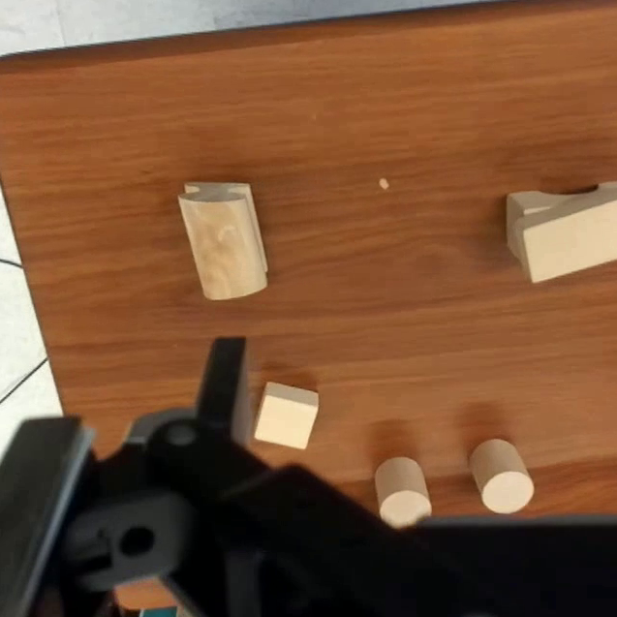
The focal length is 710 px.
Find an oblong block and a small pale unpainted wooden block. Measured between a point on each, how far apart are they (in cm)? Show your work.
Oblong block: at (502, 478), depth ≈ 38.7 cm
Small pale unpainted wooden block: at (291, 403), depth ≈ 38.4 cm
Difference in the image plane ≈ 12.2 cm
Depth difference = 38.7 - 38.4 = 0.3 cm
Straight-line distance = √(difference in the image plane² + depth difference²) = √(12.2² + 0.3²) = 12.2 cm
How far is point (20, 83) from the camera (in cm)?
33.5
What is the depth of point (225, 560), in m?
0.098
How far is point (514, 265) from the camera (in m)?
0.373
